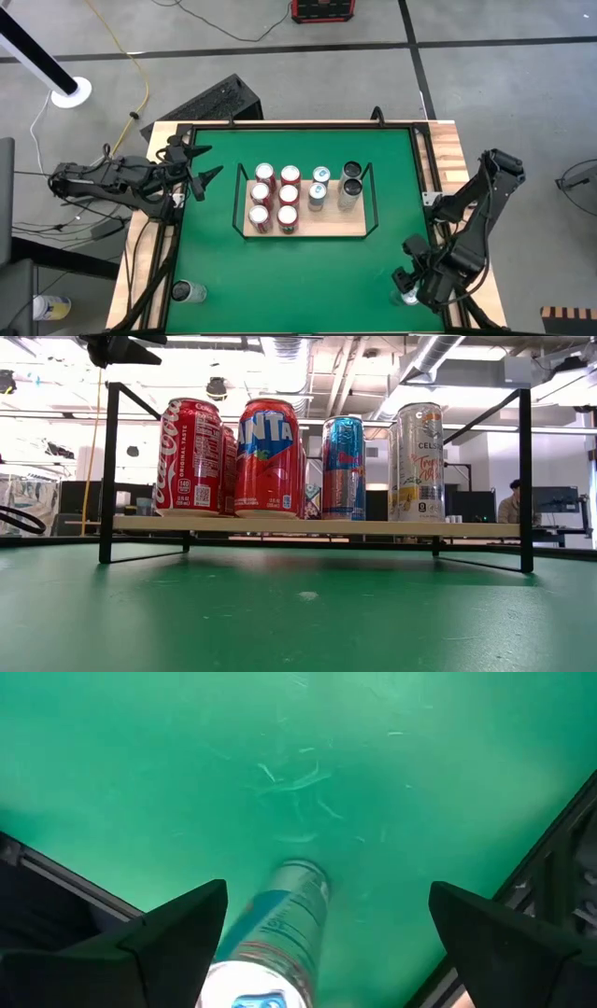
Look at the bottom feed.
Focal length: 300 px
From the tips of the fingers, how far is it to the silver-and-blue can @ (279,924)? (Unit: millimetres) 61 millimeters.
